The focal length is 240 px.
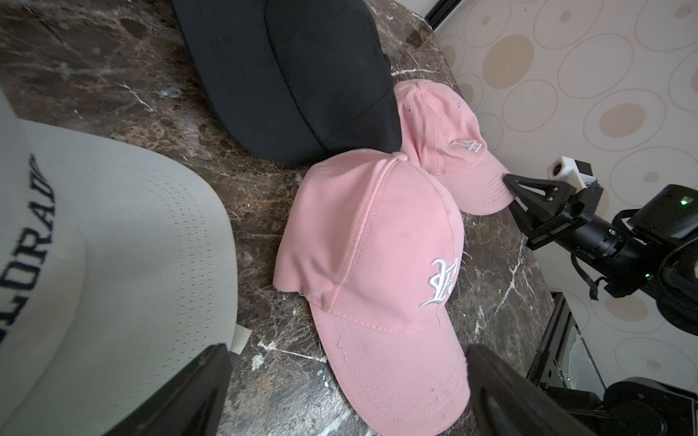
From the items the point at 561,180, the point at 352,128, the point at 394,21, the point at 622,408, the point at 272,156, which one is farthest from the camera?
the point at 394,21

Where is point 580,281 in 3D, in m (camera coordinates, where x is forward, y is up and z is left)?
(0.554, -0.136, -0.532)

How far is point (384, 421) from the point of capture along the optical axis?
201 mm

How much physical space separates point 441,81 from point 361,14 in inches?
15.26

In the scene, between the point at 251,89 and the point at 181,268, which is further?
the point at 251,89

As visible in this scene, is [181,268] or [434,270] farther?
[434,270]

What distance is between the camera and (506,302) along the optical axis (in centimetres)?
40.9

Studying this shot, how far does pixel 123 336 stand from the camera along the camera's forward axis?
0.127m

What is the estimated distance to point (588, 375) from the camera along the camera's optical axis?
0.513 metres

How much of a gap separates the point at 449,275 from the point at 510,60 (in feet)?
2.039

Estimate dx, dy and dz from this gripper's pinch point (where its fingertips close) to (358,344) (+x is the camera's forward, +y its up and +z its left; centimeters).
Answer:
(10.6, -4.8, -1.0)

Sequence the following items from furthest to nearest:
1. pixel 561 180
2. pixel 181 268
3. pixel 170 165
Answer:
pixel 561 180 → pixel 170 165 → pixel 181 268

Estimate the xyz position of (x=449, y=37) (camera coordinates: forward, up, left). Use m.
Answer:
(0.658, 0.456, -0.279)

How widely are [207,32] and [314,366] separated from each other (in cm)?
25.0

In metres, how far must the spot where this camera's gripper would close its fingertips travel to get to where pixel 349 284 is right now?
0.083

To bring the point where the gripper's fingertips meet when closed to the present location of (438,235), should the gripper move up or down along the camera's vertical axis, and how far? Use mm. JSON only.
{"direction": "up", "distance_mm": 38}

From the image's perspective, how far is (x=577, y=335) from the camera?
1.763 ft

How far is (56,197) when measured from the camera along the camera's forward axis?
0.124 meters

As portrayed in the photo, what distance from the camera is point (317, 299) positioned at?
0.634 ft

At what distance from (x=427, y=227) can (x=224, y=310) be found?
150mm

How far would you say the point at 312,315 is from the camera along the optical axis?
0.656 ft

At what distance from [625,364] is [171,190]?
86.4cm

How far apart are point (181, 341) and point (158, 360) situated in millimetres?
13

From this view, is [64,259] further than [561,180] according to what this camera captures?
No

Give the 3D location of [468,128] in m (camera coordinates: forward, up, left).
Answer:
(0.367, 0.125, -0.183)

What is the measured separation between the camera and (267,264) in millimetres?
199

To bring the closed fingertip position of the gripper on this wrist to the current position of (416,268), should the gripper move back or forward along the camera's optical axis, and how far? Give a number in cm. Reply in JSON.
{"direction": "forward", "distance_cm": 8.6}
